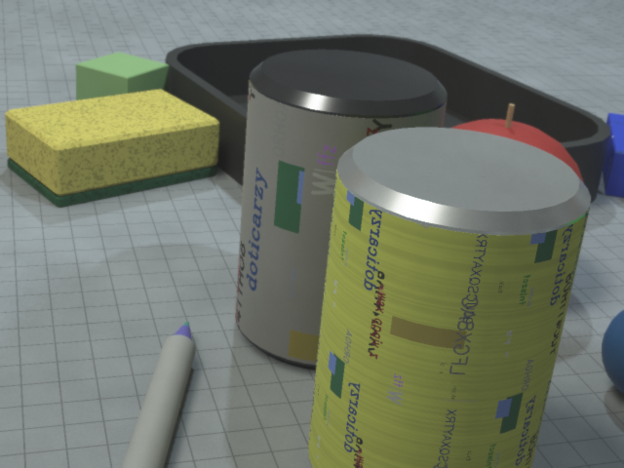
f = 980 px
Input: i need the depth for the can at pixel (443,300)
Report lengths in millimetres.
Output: 264
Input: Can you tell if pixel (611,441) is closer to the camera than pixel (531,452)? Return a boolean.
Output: false
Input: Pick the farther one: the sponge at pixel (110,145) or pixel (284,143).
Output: sponge at pixel (110,145)
